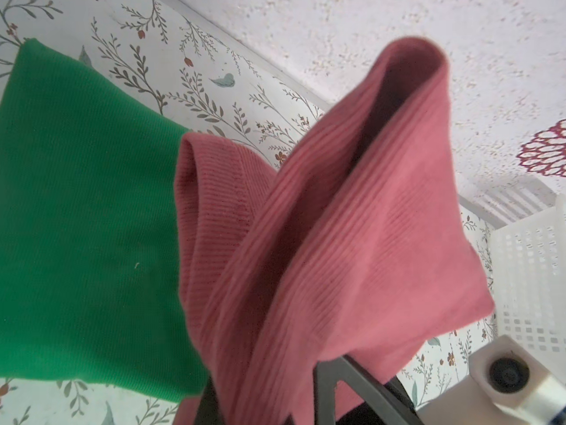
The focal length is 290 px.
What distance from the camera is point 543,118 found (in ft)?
1.343

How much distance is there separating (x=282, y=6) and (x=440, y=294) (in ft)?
0.932

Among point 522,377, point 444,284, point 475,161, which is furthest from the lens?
point 475,161

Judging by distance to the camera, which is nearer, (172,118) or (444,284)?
(444,284)

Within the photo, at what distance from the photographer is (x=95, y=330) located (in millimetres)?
144

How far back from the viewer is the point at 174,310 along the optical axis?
181 millimetres

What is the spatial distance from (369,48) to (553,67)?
0.614 feet

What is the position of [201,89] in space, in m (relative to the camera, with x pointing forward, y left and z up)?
(0.266, 0.078, 0.107)

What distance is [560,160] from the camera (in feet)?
1.573

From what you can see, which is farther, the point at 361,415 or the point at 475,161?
the point at 475,161

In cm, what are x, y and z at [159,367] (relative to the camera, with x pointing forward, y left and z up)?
(16.6, 7.4, -8.6)

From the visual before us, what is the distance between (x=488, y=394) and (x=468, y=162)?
0.404 meters

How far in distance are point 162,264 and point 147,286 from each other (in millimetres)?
17

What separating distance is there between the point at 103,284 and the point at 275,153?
7.89 inches

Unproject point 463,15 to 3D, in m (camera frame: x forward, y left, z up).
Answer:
(0.296, -0.164, 0.171)

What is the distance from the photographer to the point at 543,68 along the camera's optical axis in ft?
1.132

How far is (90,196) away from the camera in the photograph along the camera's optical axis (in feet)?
0.535

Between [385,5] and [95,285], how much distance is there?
32.7 cm

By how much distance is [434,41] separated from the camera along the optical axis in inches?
12.68

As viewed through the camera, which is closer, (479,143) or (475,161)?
(479,143)

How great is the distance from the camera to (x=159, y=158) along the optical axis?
0.608 feet

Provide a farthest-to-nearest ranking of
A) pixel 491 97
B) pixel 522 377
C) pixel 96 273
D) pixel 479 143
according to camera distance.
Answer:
1. pixel 479 143
2. pixel 491 97
3. pixel 522 377
4. pixel 96 273

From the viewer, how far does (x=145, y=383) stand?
16.1 cm
